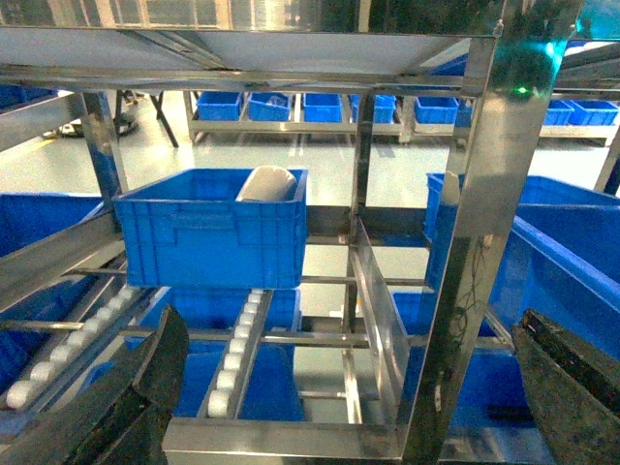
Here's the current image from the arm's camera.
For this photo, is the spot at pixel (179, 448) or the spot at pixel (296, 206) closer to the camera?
The spot at pixel (179, 448)

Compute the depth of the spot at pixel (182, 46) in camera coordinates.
About 30 centimetres

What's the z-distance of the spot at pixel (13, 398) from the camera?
About 45 centimetres

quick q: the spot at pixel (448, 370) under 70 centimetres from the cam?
Yes

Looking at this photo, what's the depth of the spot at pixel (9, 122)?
About 73 centimetres

